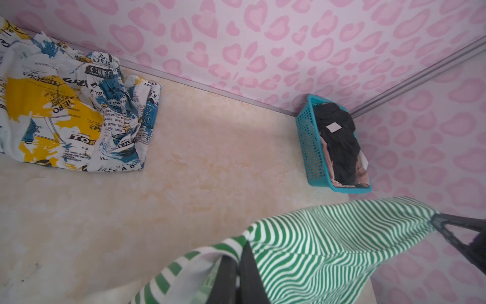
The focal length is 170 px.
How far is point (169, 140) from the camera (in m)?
0.448
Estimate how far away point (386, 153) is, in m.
0.688
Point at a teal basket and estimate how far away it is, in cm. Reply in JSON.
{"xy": [314, 160], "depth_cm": 60.7}
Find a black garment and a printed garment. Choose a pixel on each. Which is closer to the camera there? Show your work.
Black garment: at (343, 146), depth: about 59.9 cm
Printed garment: at (78, 113), depth: about 33.0 cm
Comparison: 33.0 < 59.9
Answer: printed garment
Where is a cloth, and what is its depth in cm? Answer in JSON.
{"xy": [294, 238], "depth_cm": 13.1}
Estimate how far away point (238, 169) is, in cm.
51.7
